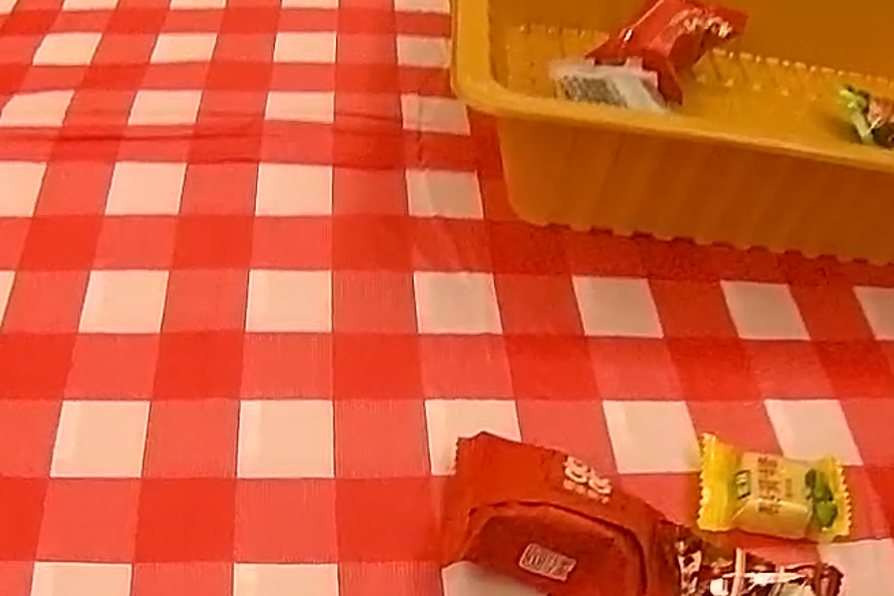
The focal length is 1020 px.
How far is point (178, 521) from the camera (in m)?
0.256
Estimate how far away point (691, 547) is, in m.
0.271
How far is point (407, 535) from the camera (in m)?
0.269
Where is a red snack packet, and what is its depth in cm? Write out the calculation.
Pixel: (534, 515)
Endpoints: (448, 485), (676, 573)
Apparent size = sqrt((676 - 448)^2 + (573 - 485)^2) = 244 px
Real size: about 6.4 cm
Distance = focal length * real size / apparent size = 1020 * 6.4 / 244 = 26.8 cm
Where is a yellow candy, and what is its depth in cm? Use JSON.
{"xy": [753, 490], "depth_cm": 28.7}
